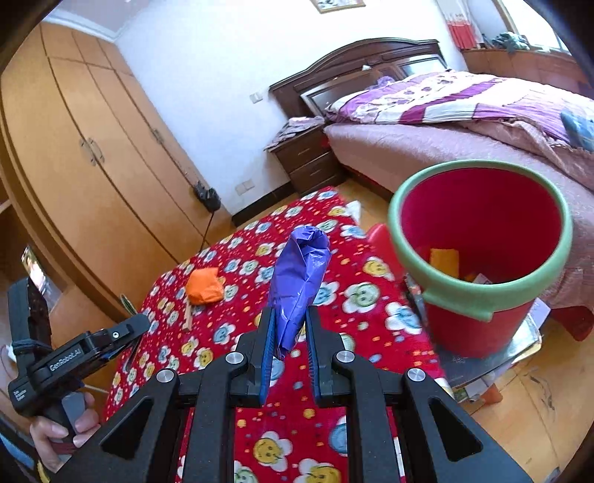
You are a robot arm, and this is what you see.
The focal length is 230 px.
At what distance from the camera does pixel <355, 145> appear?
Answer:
1153 millimeters
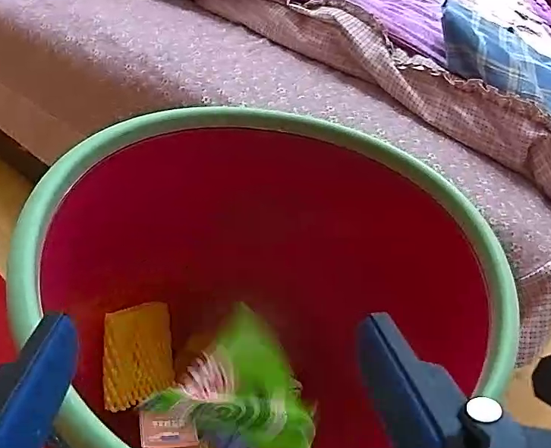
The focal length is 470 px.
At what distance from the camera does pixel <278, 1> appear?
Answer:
664 millimeters
